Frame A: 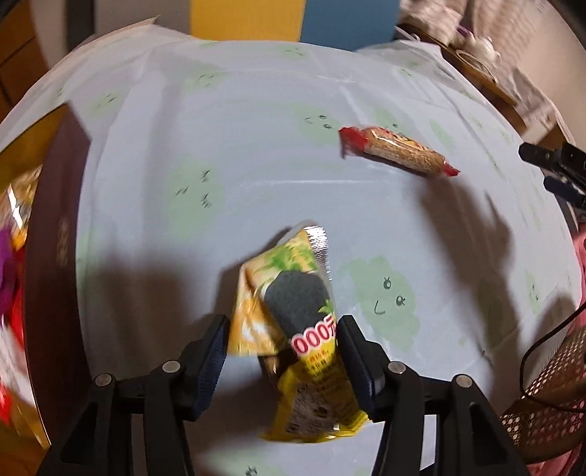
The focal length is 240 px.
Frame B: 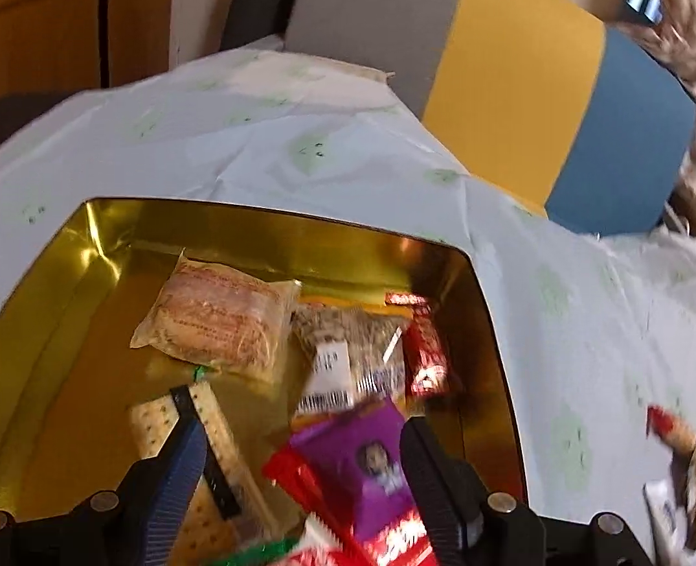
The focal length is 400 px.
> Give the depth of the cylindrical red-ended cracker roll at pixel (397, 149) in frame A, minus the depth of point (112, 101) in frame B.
-262 mm
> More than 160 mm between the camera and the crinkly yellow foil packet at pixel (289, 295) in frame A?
no
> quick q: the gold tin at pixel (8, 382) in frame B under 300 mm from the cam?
yes
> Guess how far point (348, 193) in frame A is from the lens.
183 mm
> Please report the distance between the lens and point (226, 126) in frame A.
190 mm
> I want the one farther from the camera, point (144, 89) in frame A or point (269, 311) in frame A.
point (144, 89) in frame A
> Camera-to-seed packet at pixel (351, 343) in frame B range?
213 mm
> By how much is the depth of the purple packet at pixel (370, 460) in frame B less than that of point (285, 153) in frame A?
28 mm
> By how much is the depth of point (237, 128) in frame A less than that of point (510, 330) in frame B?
115 mm
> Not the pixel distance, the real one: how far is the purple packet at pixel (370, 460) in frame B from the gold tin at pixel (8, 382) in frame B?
205 mm
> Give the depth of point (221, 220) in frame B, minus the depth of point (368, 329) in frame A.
122 mm
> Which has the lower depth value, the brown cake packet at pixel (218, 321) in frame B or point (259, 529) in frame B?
point (259, 529) in frame B
